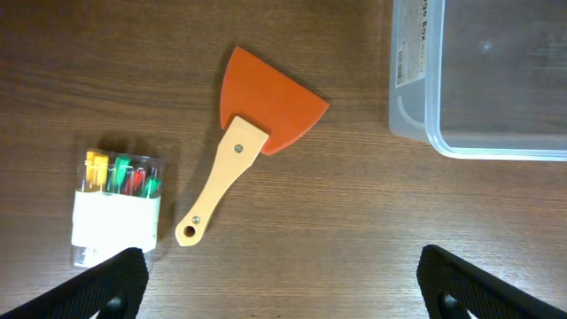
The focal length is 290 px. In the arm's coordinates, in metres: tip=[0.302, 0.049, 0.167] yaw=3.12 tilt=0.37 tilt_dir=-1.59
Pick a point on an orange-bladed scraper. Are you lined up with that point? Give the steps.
Orange-bladed scraper: at (272, 110)
Spot straight below the gripper: (283, 178)
Gap right in the picture: about -0.010 m
Gap up in the picture: about 0.063 m
Picture right, in the arm's axes = (cos(yaw), sin(yaw)) = (cos(3.12), sin(3.12)) = (-1.000, 0.022)
Picture up, in the arm's axes = (-sin(yaw), cos(yaw)) = (-0.022, -1.000)
Move = gap right * picture right + gap up * picture up = -0.010 * (-1.000, 0.022) + 0.063 * (-0.022, -1.000) = (0.009, -0.063) m
Goal = tip + move = (0.302, 0.049) + (0.009, -0.063) = (0.311, -0.014) m
Length of the move = sqrt(0.009^2 + (-0.063)^2) = 0.064 m
Lined up (within 0.02 m)? 0.064 >= 0.02, so no
